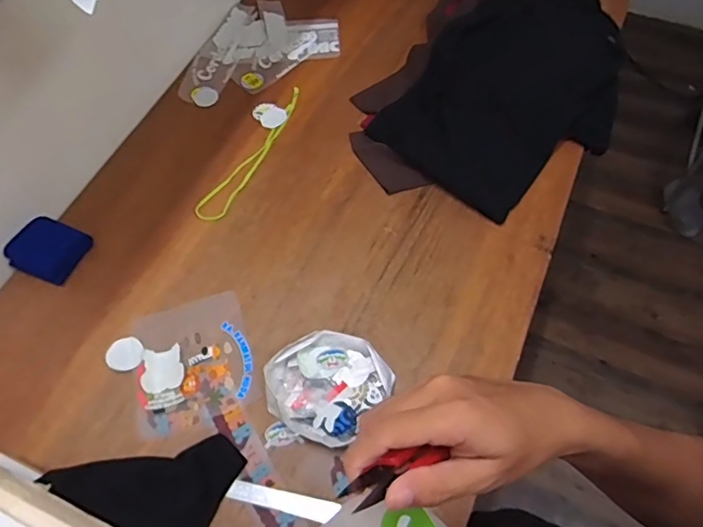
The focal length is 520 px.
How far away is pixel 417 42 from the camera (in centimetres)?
119.3

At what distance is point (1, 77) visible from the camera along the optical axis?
870mm

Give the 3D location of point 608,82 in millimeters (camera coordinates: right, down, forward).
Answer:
(538, -379, 1089)

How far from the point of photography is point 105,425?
2.714 ft

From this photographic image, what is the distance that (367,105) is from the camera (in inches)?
43.88

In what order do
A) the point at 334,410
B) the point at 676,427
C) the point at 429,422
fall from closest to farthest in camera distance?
1. the point at 429,422
2. the point at 334,410
3. the point at 676,427

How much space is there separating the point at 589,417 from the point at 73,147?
3.361 feet

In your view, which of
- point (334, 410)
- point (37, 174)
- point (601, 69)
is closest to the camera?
point (334, 410)

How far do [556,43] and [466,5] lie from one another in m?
0.234

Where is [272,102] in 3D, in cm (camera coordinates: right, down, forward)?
(-17.7, -35.8, 115.5)

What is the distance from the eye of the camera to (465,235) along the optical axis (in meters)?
0.960

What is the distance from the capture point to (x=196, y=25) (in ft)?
4.057

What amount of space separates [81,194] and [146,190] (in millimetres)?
129

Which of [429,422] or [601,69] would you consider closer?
[429,422]

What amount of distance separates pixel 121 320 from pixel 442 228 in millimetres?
601

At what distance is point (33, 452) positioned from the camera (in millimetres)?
805

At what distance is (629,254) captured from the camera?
1.827 meters

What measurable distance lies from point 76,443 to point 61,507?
20.2cm

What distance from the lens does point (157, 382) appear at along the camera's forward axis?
33.50 inches

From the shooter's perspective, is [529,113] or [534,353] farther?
[534,353]

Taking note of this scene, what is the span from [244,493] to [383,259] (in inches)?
17.69

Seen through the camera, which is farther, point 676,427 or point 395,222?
point 676,427

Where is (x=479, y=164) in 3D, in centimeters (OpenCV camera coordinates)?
(25.2, -19.4, 102.3)
